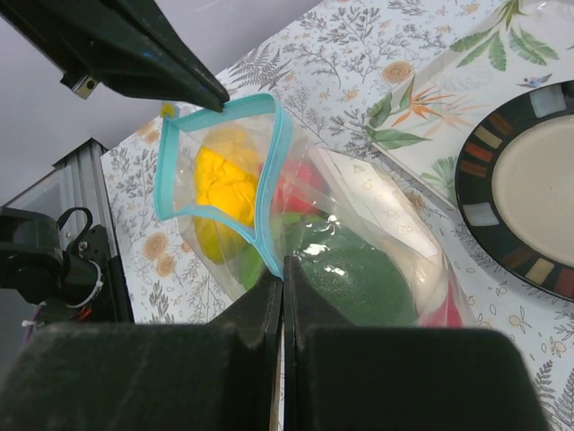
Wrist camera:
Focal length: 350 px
Question: What distance separates the spot at (69, 145) from the camera in cm? Round it. Number only.
Answer: 65

Question: I want to know how far the spot at (145, 164) is from the camera. Use cm. Round it. Number only.
Answer: 57

Question: What's the z-distance of the spot at (103, 240) from the camera in cm? Round it. Number only.
Answer: 52

Question: From this vantage point, how far off is the spot at (305, 67) in cm? Round it. Number only.
Answer: 54

